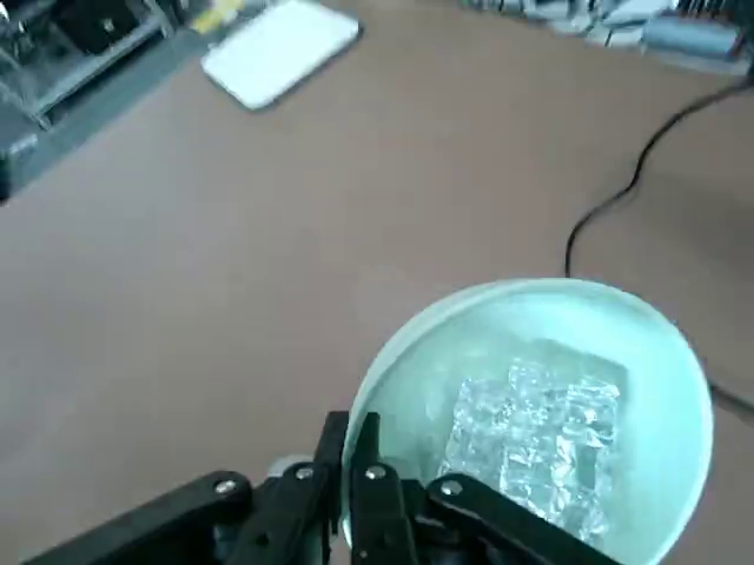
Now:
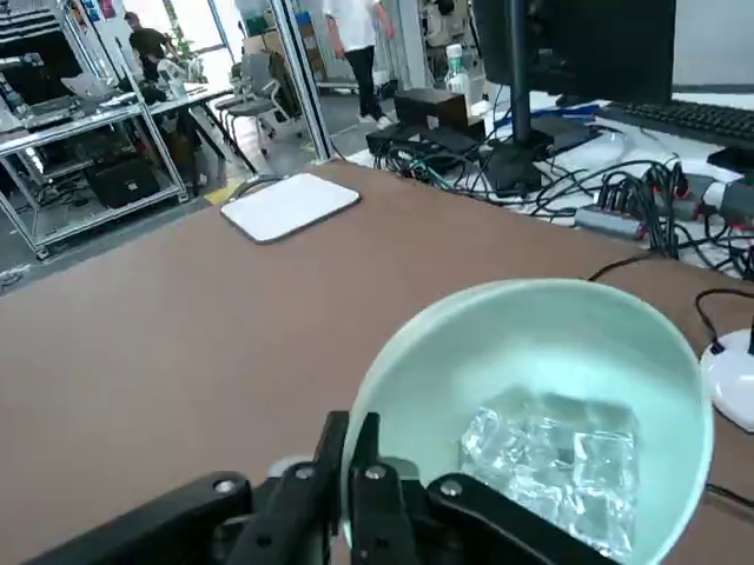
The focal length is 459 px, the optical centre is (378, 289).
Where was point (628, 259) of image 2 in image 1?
[709, 96]
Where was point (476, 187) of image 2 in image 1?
[507, 1]
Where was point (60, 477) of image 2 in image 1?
[107, 409]
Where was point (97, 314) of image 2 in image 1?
[99, 221]
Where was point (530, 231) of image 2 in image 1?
[580, 62]
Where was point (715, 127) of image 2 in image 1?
out of view
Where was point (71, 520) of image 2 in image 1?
[127, 454]
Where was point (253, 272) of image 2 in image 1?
[251, 152]
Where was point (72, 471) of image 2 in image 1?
[116, 403]
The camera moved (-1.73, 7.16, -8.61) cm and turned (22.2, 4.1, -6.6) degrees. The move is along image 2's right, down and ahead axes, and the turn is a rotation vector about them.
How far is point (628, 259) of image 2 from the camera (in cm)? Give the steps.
Match in image 1: (709, 96)
Lens distortion: small
Corrected for the turn = (709, 96) rotated by (-22.2, -4.1, 6.6) degrees = (651, 320)
Parallax in y = 320 − 259 = 61 px
Pixels from centre = 320 − 289 = 31 px
Depth = (focal length × move down − pixels from centre × move ahead) ÷ parallax = (459 × 7.16 − 31 × (-8.61)) ÷ 61 = (3286.44 − (-266.91)) ÷ 61 = 3553.35 ÷ 61 = 58.3 cm
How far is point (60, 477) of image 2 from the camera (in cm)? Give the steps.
Match in image 1: (107, 409)
Lens distortion: small
Corrected for the turn = (107, 409) rotated by (-22.2, -4.1, 6.6) degrees = (-27, 600)
Parallax in y = 600 − 477 = 123 px
Pixels from centre = 600 − 289 = 311 px
Depth = (focal length × move down − pixels from centre × move ahead) ÷ parallax = (459 × 7.16 − 311 × (-8.61)) ÷ 123 = (3286.44 − (-2677.71)) ÷ 123 = 5964.15 ÷ 123 = 48.5 cm
